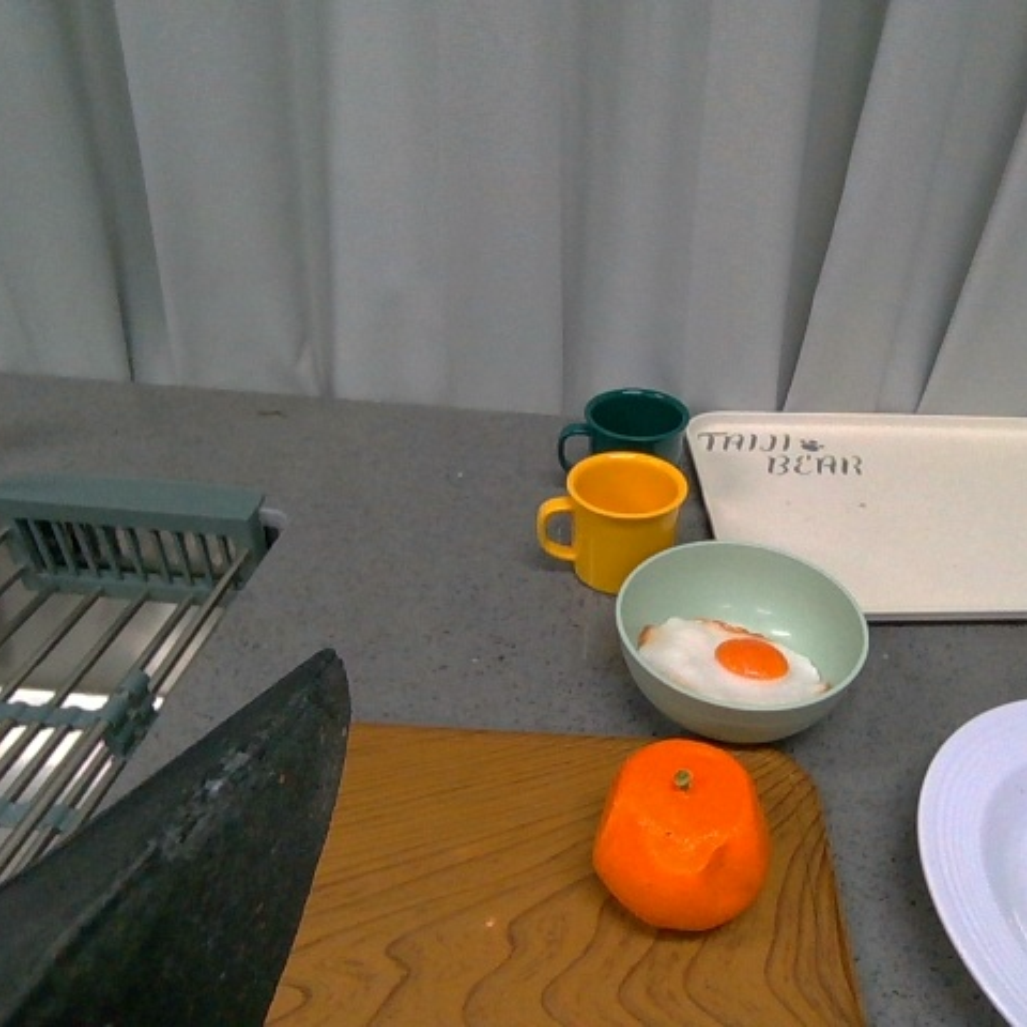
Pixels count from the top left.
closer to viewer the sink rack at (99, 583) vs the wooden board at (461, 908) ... The wooden board
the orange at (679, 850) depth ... 32.7 centimetres
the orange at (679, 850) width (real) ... 6.9 centimetres
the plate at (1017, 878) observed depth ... 38.5 centimetres
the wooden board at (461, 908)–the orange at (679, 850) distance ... 10.2 centimetres
